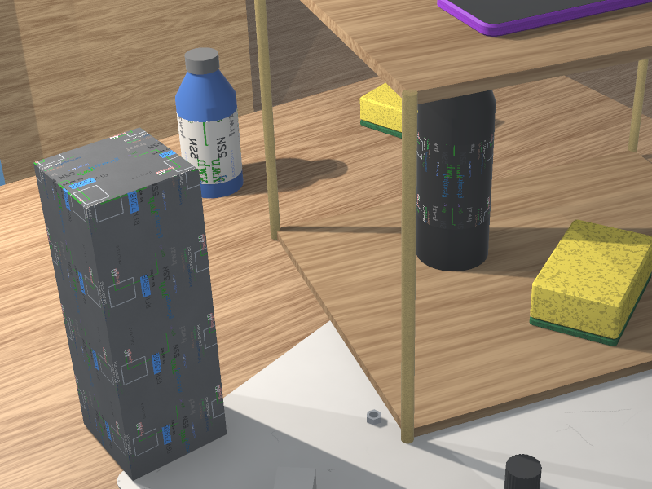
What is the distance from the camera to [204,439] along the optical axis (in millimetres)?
770

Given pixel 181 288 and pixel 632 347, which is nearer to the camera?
pixel 181 288

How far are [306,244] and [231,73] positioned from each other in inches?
57.34

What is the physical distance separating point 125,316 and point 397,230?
35.4 cm

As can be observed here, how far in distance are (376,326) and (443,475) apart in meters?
0.16

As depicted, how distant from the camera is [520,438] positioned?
2.522 ft

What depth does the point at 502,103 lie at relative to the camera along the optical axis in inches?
47.59

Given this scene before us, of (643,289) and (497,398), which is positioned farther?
(643,289)

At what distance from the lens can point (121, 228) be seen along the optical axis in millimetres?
654

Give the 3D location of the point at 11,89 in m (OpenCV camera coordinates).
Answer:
(-0.587, -0.290, 2.129)

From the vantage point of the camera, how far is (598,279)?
842 millimetres

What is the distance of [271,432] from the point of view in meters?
0.78

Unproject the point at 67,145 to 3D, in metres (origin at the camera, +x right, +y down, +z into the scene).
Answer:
(-0.509, -0.195, 2.243)

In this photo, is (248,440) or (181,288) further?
(248,440)

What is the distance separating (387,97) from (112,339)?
0.55 meters

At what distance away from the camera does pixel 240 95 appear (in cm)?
240.6

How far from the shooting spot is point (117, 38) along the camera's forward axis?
219.8 centimetres

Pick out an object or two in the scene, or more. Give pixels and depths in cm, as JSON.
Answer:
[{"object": "sponge", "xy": [592, 282], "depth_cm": 84.0}, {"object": "bottle", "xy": [209, 124], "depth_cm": 101.9}]
